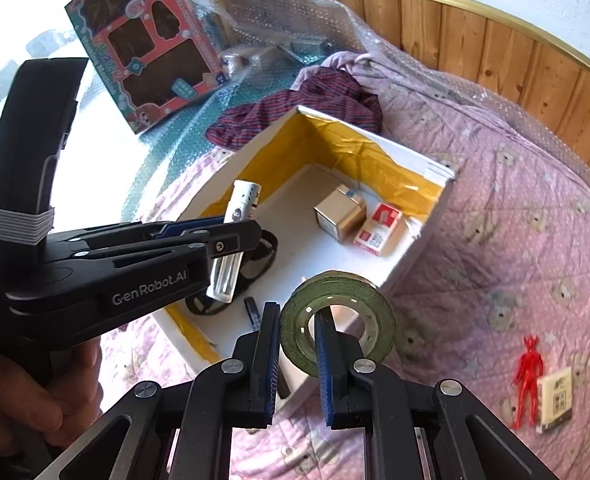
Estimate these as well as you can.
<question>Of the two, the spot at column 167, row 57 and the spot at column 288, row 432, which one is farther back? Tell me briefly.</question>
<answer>Looks like the spot at column 167, row 57.</answer>
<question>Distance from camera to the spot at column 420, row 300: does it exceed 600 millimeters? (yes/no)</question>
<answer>no</answer>
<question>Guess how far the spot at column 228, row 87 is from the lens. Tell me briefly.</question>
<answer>Roughly 606 millimeters.</answer>
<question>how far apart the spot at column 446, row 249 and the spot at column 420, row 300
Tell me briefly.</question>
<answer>About 81 millimeters, straight-line.</answer>
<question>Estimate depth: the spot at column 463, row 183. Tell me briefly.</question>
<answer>Its depth is about 386 millimeters.</answer>
